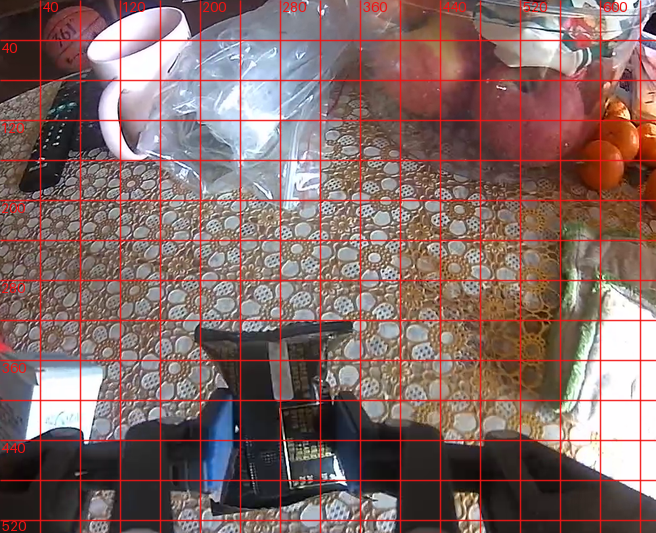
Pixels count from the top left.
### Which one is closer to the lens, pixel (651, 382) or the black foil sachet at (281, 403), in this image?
the black foil sachet at (281, 403)

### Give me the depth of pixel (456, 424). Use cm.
Roughly 23.5 cm from the viewpoint.

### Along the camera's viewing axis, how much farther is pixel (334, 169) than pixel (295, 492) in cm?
22.5 cm more distance.

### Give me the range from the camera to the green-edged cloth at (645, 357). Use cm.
About 22.3 cm.

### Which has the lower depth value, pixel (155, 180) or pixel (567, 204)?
That's pixel (567, 204).

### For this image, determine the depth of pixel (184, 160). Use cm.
The depth is 32.2 cm.

